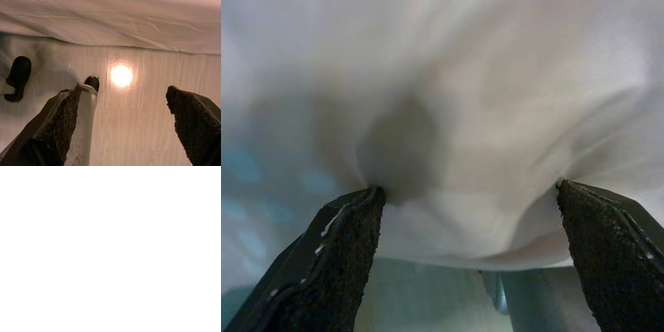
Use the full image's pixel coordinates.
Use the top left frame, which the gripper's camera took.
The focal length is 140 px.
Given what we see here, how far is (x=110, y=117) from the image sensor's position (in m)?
0.690

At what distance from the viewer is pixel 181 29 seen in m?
0.298

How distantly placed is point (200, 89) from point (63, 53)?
0.717m

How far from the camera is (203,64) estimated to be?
711 mm

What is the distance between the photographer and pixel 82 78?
644 millimetres

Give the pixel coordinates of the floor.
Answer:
(138, 120)

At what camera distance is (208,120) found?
63 mm

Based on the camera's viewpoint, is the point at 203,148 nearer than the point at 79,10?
Yes

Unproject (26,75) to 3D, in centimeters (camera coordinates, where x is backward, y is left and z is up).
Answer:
(-59.5, 36.3, 2.5)

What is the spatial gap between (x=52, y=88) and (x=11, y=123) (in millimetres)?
248

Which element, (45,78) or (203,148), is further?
(45,78)

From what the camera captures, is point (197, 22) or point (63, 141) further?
point (197, 22)

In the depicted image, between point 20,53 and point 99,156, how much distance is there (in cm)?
62.3

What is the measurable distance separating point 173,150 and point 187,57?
0.505m

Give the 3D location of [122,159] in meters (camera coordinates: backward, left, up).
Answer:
(-0.729, -0.066, -0.408)

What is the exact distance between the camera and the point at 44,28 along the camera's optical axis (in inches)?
12.66

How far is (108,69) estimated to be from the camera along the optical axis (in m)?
0.653

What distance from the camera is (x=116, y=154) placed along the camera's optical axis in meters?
0.721
